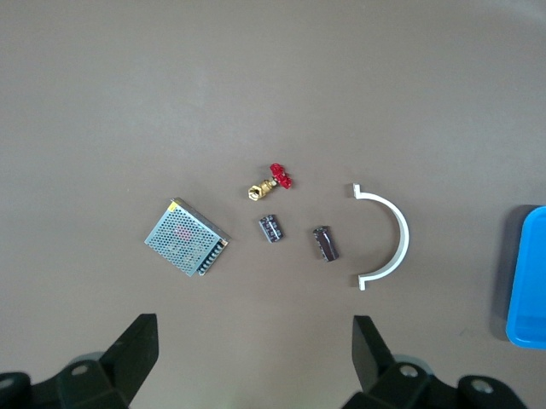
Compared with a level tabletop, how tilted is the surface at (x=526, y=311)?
~1 deg
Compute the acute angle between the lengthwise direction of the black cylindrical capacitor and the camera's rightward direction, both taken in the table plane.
~67 deg
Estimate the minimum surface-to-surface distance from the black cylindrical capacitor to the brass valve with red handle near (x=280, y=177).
~91 millimeters
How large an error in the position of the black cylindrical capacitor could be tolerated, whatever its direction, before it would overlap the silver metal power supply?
~154 millimeters
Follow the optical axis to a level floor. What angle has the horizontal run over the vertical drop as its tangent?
~9 deg
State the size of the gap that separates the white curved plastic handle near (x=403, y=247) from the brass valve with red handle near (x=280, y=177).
~113 millimeters
